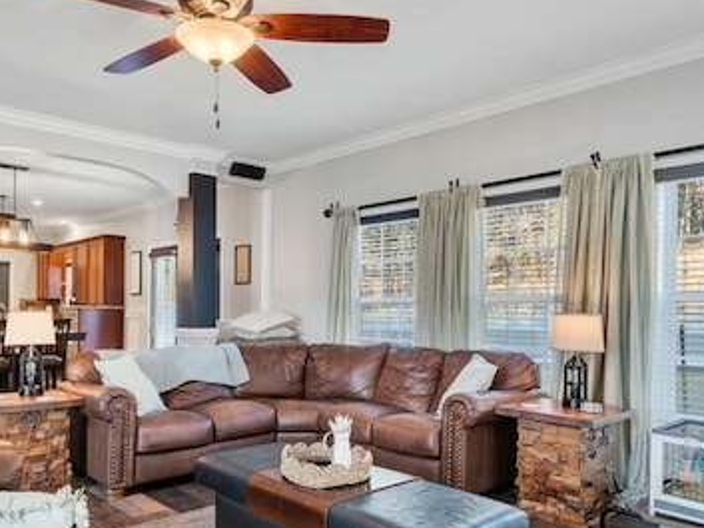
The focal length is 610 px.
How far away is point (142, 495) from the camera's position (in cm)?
377

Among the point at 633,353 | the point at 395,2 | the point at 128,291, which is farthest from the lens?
the point at 128,291

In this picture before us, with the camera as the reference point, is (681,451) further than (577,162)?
No

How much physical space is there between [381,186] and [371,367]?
1.69 metres

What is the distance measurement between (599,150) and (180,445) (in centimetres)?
343

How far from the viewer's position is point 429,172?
17.3ft

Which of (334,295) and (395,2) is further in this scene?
(334,295)

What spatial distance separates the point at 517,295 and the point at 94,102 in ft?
11.6

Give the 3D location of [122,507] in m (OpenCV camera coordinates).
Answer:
(-1.40, 1.48, 3.54)

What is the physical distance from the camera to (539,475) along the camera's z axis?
3.59 meters

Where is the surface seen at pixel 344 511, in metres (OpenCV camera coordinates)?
(-0.03, 0.95, 2.28)

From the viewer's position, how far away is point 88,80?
4249 millimetres

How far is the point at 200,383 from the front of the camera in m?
4.81

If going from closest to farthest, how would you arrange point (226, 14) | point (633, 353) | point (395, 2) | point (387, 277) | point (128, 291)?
point (226, 14) < point (395, 2) < point (633, 353) < point (387, 277) < point (128, 291)

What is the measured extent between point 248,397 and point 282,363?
451mm

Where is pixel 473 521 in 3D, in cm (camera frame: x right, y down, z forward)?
(45, 95, 221)

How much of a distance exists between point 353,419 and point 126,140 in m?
3.28

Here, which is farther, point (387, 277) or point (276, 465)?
point (387, 277)

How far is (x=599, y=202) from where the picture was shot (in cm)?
410

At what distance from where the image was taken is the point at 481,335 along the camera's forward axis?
15.8 feet

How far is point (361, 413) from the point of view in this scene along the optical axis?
171 inches

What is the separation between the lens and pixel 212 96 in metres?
4.60

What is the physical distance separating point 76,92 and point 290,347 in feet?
8.72
